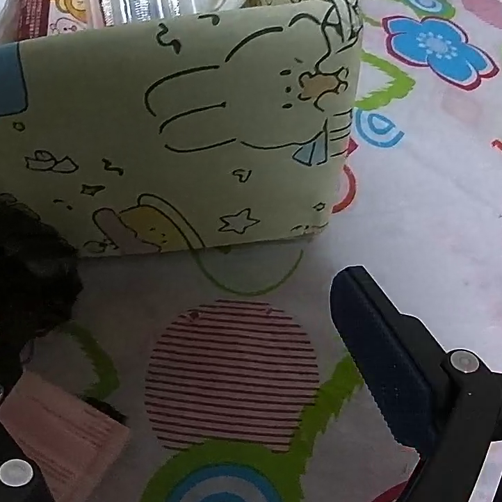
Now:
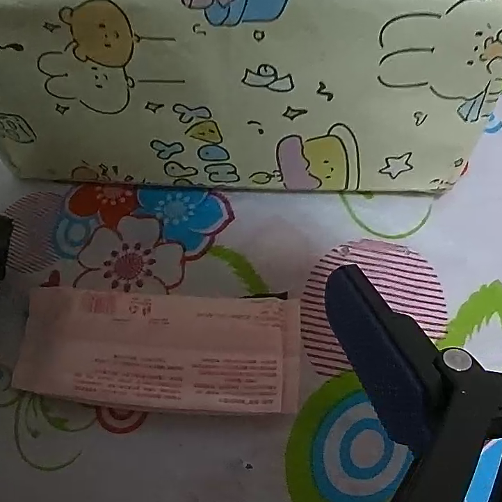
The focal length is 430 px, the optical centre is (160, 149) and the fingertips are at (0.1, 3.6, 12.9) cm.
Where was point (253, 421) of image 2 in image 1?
[98, 495]
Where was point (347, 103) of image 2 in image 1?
[142, 174]
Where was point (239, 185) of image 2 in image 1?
[79, 255]
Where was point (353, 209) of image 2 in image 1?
[206, 267]
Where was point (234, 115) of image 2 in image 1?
[37, 196]
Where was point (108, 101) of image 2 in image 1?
out of view
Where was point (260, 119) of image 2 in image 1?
[63, 198]
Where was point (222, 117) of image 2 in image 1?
[28, 199]
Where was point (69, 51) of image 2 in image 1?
out of view
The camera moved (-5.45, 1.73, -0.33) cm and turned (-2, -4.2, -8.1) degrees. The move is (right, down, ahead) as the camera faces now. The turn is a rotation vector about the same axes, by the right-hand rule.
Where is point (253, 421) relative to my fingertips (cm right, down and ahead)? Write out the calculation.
Match in image 1: (98, 495)
Lens distortion: too large to triangulate
Depth by eye: about 11.0 cm
Right of the camera: about 2.9 cm
Down from the camera: about 8.3 cm
From the fingertips = (right, down, depth) - fingertips = (2.9, 8.3, 11.0) - (0.1, 3.6, 12.9) = (2.8, 4.7, -1.9) cm
Between the fingers? no
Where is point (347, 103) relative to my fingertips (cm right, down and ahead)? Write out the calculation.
Match in image 1: (142, 174)
Lens distortion: too large to triangulate
Depth by eye: about 12.4 cm
Right of the camera: about 5.8 cm
Down from the camera: about -1.4 cm
From the fingertips = (right, down, depth) - fingertips = (5.8, -1.4, 12.4) - (0.1, 3.6, 12.9) = (5.7, -5.0, -0.5) cm
Between the fingers? no
